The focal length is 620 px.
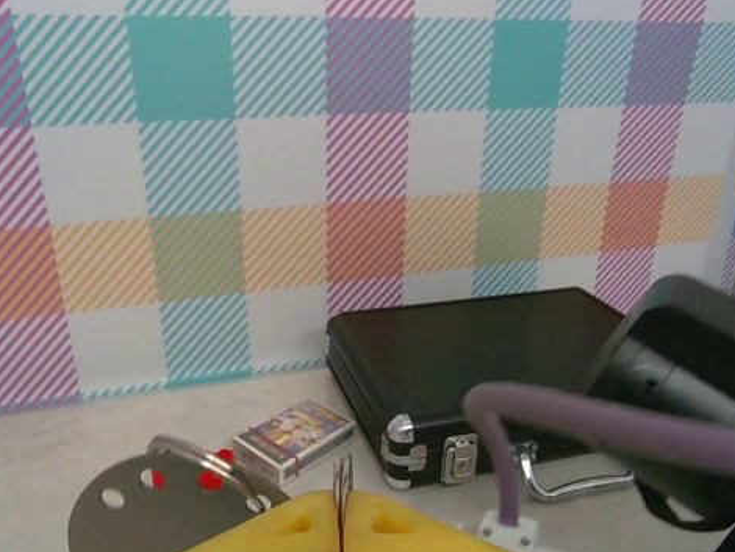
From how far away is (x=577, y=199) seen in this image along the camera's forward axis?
737 millimetres

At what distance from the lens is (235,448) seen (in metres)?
0.498

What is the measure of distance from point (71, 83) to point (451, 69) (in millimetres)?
358

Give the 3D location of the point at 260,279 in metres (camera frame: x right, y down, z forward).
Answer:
(-0.111, 0.003, 0.632)

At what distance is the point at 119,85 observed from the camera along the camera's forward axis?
528 millimetres

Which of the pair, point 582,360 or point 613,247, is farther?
point 613,247

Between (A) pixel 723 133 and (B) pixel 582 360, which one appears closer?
(B) pixel 582 360

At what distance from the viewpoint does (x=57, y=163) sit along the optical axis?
1.738ft

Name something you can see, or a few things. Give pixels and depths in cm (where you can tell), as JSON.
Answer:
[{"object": "keyring", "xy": [343, 477]}, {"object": "checked back wall", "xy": [238, 155], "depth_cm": 58.3}]

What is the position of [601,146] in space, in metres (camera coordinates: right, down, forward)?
(0.268, -0.149, 0.724)

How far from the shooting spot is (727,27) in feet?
2.390

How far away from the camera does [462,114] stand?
25.57 inches

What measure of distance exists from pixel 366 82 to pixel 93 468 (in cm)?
42.8

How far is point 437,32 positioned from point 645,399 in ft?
1.620

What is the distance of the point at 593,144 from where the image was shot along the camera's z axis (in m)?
0.719

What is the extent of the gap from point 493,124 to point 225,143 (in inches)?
11.17

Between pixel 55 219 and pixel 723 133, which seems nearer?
pixel 55 219

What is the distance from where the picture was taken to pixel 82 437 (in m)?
0.521
